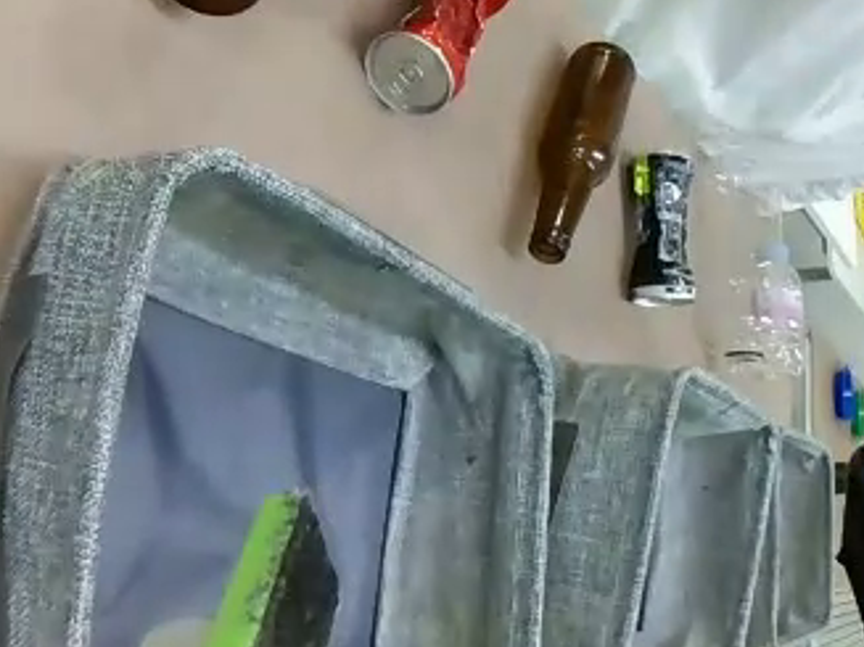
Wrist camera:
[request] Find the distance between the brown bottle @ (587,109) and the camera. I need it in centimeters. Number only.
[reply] 67.2
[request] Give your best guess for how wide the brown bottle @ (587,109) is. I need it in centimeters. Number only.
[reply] 5.5
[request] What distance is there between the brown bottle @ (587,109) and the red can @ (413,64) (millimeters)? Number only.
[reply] 203
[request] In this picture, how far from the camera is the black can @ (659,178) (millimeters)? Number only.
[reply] 802
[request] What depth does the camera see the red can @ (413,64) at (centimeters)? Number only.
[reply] 49.6
